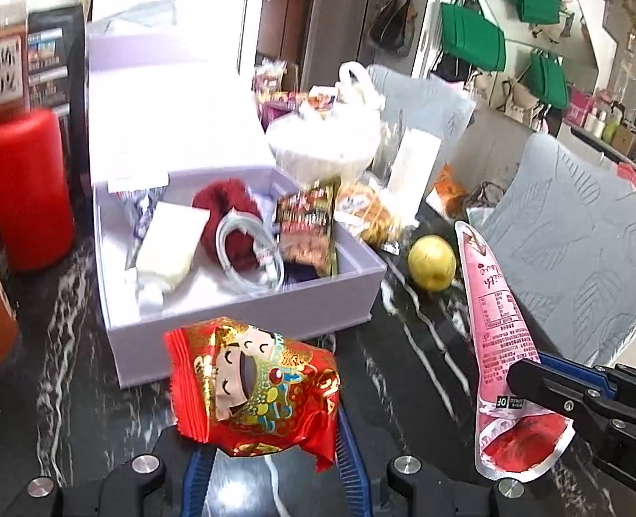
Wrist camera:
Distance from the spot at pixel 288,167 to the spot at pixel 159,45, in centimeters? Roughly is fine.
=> 27 cm
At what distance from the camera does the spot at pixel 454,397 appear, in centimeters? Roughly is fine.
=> 27 cm
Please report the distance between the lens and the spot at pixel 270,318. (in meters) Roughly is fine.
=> 0.25 m
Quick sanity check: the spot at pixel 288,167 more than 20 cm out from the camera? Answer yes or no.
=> yes
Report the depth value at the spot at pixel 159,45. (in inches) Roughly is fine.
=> 16 in
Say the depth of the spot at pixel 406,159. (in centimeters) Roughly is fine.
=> 48 cm
